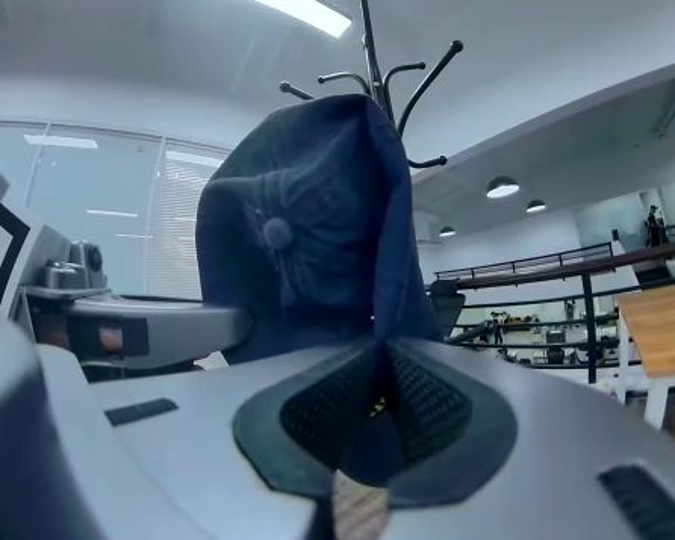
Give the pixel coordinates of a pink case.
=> I don't see the pink case anywhere in the frame.
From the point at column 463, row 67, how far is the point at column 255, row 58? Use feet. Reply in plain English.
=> Best guess: 6.4 feet.
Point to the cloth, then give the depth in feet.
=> column 323, row 247, 0.4 feet
